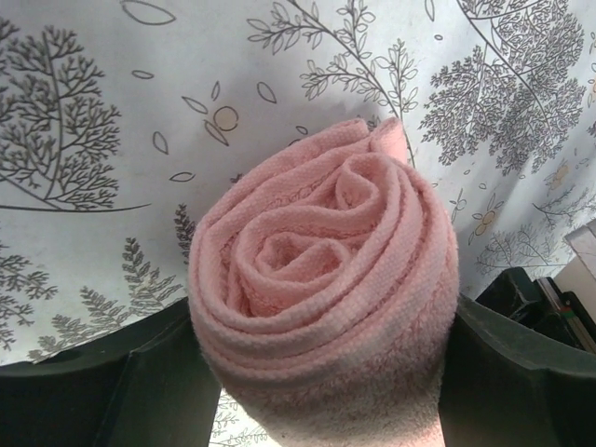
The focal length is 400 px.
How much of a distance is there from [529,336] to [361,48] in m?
0.096

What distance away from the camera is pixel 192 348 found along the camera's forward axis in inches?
3.97

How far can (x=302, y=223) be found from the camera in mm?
104

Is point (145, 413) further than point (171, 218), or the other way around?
point (171, 218)

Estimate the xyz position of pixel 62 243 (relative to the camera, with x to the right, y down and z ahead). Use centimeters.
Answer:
(-6.5, 0.6, 11.6)

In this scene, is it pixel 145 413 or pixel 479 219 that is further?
pixel 479 219

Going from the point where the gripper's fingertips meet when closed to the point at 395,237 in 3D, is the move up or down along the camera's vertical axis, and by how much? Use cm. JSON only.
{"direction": "up", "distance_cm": 1.8}

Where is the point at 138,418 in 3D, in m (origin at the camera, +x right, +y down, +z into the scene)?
(-0.028, 0.035, 0.074)

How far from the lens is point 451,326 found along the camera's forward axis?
0.098 metres

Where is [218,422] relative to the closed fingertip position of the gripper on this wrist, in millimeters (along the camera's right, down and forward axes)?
(-50, 76, 50)

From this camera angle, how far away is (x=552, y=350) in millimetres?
72

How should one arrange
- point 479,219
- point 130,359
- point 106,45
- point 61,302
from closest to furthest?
point 130,359, point 106,45, point 61,302, point 479,219

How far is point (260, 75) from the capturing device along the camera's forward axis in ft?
0.380

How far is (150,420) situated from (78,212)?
2.44 inches

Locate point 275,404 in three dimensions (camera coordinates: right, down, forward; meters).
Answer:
(-0.005, 0.041, 0.091)

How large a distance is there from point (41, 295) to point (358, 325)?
9.4 cm

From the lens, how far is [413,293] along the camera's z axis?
87 millimetres

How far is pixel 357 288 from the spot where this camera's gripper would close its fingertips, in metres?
0.062

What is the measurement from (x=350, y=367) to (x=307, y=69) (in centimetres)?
8.6

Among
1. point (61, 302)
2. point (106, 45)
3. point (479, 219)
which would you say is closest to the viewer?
point (106, 45)

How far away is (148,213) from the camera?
0.123m

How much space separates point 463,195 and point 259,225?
12.8cm

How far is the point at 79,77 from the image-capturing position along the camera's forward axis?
0.097m

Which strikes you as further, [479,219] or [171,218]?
[479,219]

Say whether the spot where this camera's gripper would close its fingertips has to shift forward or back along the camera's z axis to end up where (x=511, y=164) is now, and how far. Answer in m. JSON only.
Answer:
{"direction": "forward", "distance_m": 0.050}

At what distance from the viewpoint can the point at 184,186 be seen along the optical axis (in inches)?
4.87

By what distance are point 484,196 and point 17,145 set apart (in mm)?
194
